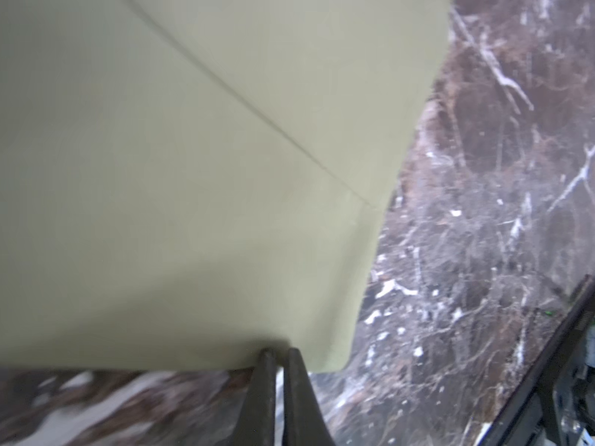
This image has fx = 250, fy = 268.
Operator: Point <353, 169> is less than 200 mm from camera, true? Reply YES or NO.
Robot: YES.
Operator: Point <22, 24> is less than 31 mm from camera, true? Reply YES or NO.
Robot: NO.
Operator: Point <475, 52> is less than 90 mm from camera, true? Reply YES or NO.
Robot: NO.
Operator: Point <294, 116> is less than 240 mm from camera, true? Reply YES or NO.
Robot: YES.
Operator: Point <528, 363> is less than 490 mm from camera, true? Reply YES or NO.
Robot: YES.
Operator: Point <510, 344> is less than 500 mm from camera, true? Reply YES or NO.
Robot: YES.
